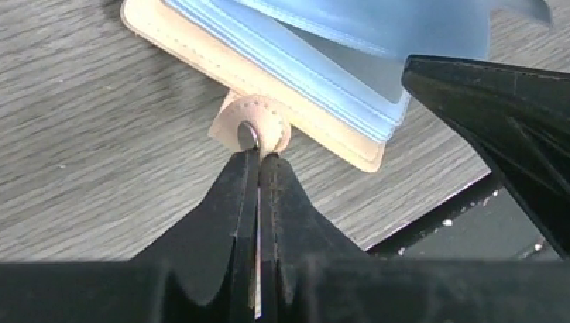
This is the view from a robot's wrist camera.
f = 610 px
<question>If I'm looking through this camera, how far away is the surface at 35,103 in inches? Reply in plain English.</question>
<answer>The camera sees the surface at 35,103 at a depth of 6.6 in.</answer>
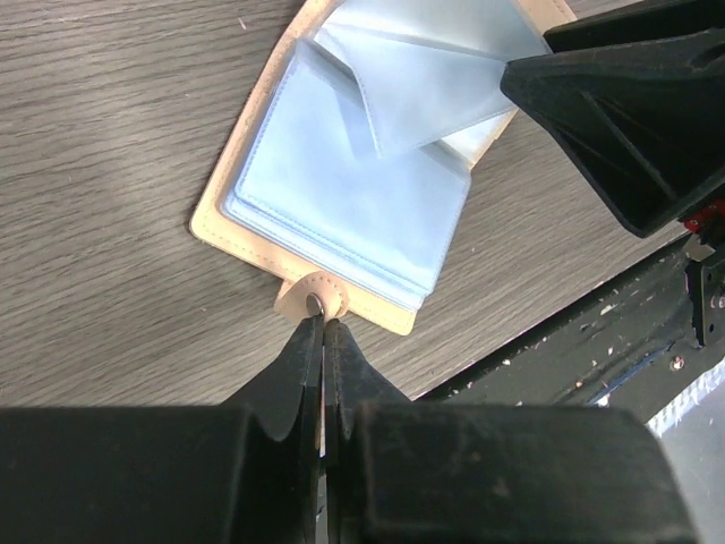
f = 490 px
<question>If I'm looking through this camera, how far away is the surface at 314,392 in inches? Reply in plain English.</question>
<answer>The camera sees the surface at 314,392 at a depth of 3.5 in.</answer>
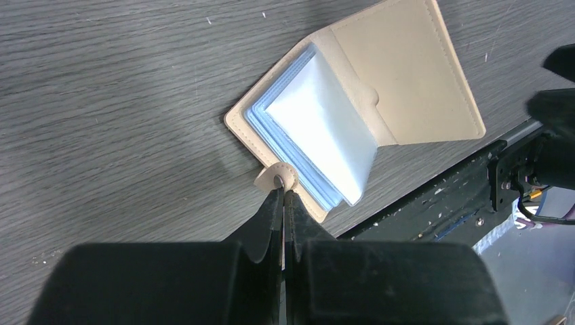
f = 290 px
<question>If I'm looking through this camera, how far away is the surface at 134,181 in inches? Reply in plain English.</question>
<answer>The camera sees the surface at 134,181 at a depth of 6.2 in.</answer>
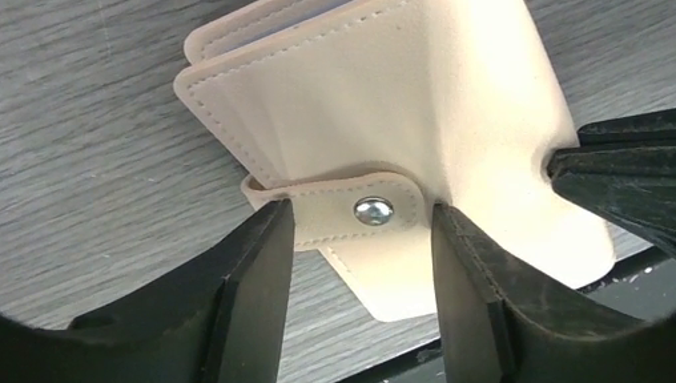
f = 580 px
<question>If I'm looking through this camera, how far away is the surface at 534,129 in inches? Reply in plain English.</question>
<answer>The camera sees the surface at 534,129 at a depth of 5.1 in.</answer>
